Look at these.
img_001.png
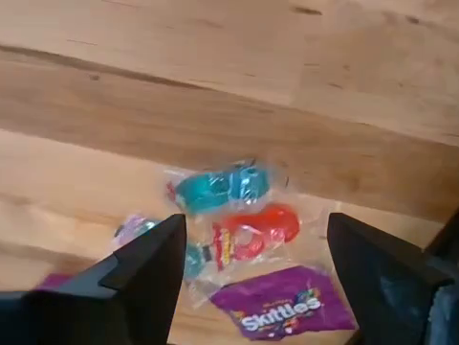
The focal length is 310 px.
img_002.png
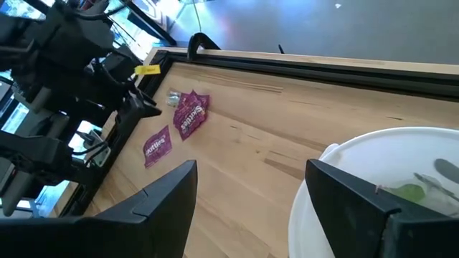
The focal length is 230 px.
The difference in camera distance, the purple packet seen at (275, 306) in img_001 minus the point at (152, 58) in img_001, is 0.085 m.
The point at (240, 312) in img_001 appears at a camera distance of 0.216 m.
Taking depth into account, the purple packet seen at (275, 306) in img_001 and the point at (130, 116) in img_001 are 0.154 m apart.
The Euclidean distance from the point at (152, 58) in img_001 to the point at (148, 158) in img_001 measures 0.048 m.
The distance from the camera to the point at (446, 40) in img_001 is 0.110 m.
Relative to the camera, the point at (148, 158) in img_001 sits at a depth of 0.150 m.
